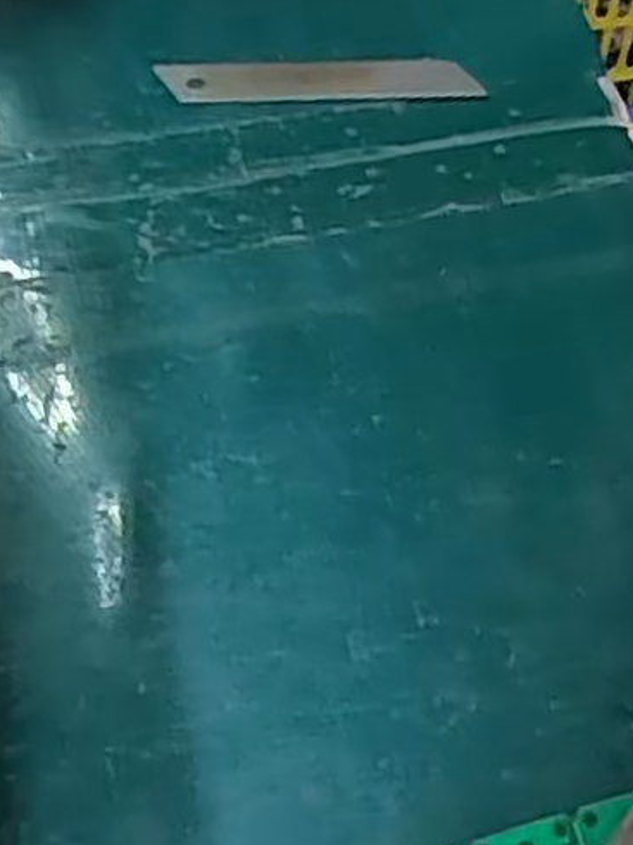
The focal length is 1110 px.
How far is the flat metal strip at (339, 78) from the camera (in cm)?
34.5
